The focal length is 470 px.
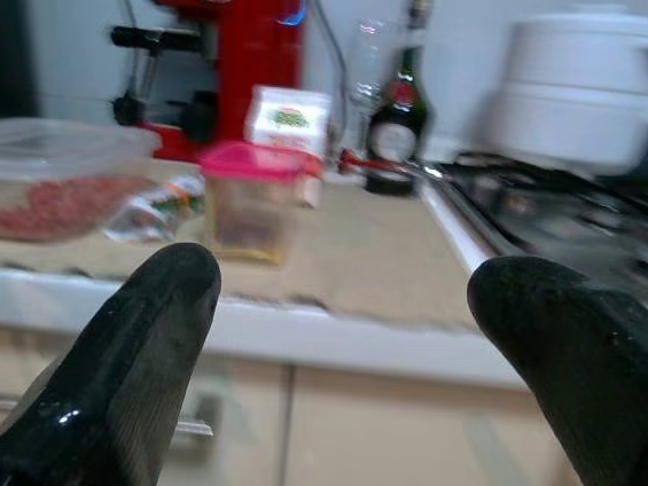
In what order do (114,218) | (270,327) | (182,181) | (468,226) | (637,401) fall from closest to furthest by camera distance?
1. (637,401)
2. (270,327)
3. (114,218)
4. (182,181)
5. (468,226)

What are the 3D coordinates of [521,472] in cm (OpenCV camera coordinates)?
(13.1, 15.3, 31.1)

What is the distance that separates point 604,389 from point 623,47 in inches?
22.75

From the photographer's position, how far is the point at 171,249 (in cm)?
9.3

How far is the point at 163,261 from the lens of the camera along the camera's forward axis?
0.281 feet

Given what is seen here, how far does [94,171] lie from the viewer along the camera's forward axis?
306 mm

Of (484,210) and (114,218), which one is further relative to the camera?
(484,210)

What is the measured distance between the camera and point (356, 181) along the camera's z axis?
578mm

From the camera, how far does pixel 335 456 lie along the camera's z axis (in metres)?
0.313

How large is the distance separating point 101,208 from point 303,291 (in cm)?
17.7

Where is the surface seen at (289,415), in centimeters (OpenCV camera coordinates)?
(-2.3, 11.3, 30.3)

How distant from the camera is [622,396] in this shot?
2.54 inches

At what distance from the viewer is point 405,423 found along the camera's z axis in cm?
30.1

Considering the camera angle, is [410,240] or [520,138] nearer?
[410,240]

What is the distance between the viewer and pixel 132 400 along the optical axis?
0.061m

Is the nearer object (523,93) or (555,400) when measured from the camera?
(555,400)

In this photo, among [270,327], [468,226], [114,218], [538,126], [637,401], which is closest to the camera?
[637,401]

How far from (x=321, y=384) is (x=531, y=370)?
0.220 meters

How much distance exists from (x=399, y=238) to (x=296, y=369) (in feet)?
0.513

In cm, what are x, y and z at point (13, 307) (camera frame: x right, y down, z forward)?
(-18.1, 3.8, 26.6)

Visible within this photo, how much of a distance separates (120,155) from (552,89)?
18.90 inches

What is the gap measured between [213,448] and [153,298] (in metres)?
0.278

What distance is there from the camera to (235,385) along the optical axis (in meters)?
0.294
